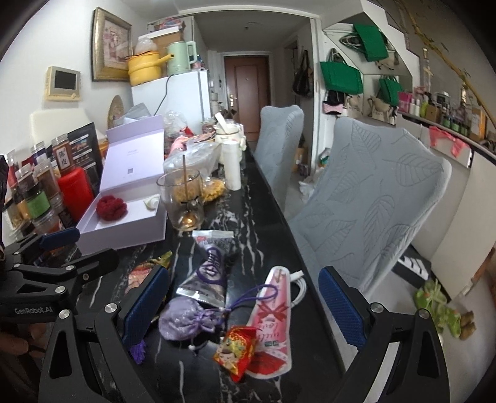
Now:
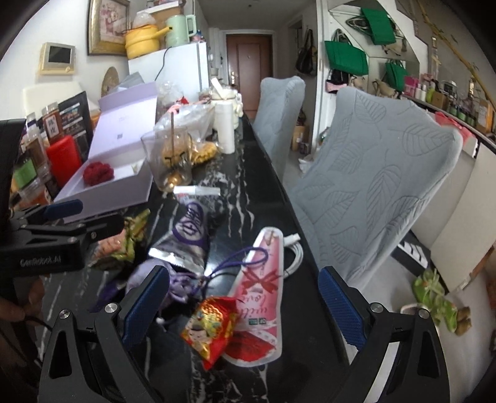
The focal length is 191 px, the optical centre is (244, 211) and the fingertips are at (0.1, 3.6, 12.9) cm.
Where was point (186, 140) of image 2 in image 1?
[199, 185]
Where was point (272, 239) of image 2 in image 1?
[280, 277]
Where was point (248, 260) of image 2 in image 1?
[262, 296]
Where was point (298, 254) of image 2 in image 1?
[303, 288]
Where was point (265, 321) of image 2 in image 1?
[278, 343]
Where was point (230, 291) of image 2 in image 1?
[249, 321]
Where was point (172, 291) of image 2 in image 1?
[202, 324]
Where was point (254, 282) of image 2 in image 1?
[268, 313]
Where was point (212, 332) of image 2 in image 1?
[238, 353]
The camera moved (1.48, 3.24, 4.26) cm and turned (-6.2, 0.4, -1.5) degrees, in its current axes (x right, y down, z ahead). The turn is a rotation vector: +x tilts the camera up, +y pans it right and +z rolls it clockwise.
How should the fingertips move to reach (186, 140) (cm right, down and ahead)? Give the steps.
Match in image 1: (199, 185)
Lens distortion: too large to triangulate
Depth ~ 30.1 cm
Right of the camera ~ -9.9 cm
Down from the camera ~ -12.2 cm
Offset = (right, down, depth) - fingertips = (-9.9, -12.2, 30.1) - (0.1, 3.6, 12.9) = (-10.0, -15.8, 17.2) cm
If I closed now, would that point be between the fingertips? no
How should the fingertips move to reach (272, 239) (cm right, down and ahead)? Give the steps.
Match in image 1: (280, 277)
Lens distortion: too large to triangulate
Depth ~ 21.9 cm
Right of the camera = (x - centre x) * depth / focal length = (272 - 244) * 21.9 / 191 = 3.2 cm
Down from the camera = (y - centre y) * depth / focal length = (239 - 211) * 21.9 / 191 = 3.2 cm
Offset = (right, down, depth) - fingertips = (3.2, 3.2, 21.9) - (0.1, 3.6, 12.9) = (3.1, -0.4, 9.0) cm
If I closed now, would that point be between the fingertips? no
